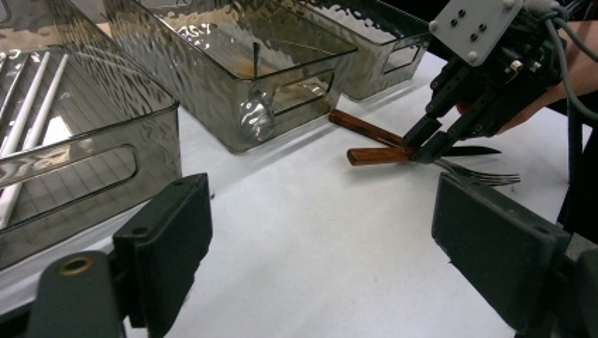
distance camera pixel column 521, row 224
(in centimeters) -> ~6.4 cm
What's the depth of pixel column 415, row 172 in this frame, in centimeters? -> ~31.1 cm
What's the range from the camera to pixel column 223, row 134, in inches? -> ~10.9 in
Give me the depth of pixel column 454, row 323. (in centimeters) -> ~20.6 cm
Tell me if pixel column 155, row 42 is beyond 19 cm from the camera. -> yes
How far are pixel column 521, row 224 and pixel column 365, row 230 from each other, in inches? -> ~7.4 in
